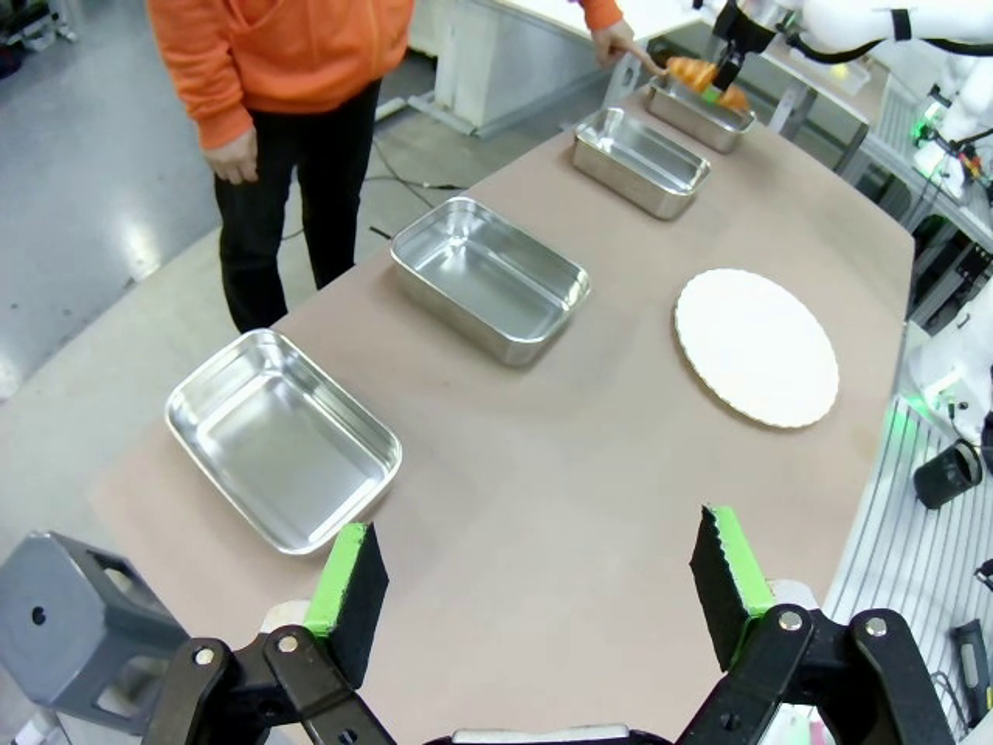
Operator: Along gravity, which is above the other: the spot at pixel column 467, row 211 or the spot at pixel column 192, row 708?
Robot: the spot at pixel column 192, row 708
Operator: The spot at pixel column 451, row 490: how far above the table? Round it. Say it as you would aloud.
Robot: zero centimetres
